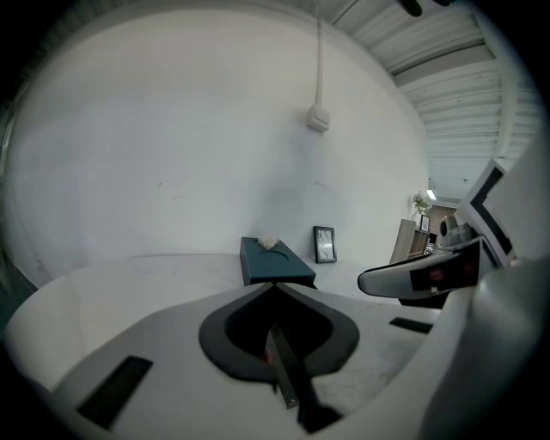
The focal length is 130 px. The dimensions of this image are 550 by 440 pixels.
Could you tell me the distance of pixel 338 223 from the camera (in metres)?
0.578

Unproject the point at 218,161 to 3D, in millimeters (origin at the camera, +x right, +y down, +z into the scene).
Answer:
(-179, -190, 379)

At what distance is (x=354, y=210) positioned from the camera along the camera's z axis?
0.601 metres

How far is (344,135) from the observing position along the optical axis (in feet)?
1.681

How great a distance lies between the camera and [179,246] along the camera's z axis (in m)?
0.380

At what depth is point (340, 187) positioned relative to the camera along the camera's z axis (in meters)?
0.549

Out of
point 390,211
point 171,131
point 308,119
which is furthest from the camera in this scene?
point 390,211

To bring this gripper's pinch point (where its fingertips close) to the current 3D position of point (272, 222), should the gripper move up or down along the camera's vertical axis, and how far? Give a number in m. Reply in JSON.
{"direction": "up", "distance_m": 0.045}

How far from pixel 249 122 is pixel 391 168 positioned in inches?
36.72

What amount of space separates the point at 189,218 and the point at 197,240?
7.6cm

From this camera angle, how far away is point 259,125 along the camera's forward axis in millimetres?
396

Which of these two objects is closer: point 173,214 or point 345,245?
point 173,214

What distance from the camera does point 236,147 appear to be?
1.275 feet

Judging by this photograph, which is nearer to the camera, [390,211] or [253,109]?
[253,109]

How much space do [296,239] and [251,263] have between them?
0.275 meters

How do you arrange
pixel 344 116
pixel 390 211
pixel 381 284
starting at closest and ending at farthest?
1. pixel 381 284
2. pixel 344 116
3. pixel 390 211

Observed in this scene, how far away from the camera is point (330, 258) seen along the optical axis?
1.704 ft

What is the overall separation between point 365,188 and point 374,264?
0.551 metres

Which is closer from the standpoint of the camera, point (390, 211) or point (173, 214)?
point (173, 214)

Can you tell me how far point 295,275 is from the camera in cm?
26.0

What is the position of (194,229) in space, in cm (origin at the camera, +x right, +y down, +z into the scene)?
(-26.3, 3.3, 39.0)

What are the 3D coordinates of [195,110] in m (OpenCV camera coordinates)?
(-0.263, -0.367, 0.317)

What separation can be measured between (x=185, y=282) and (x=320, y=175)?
1.890 ft

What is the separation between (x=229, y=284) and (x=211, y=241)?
0.185 metres

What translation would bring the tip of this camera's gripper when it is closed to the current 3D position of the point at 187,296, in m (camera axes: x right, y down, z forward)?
(-0.185, 0.102, 0.105)

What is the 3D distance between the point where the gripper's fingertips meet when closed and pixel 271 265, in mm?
183

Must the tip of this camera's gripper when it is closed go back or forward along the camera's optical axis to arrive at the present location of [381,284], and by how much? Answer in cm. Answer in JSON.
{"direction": "back", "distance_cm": 1.9}
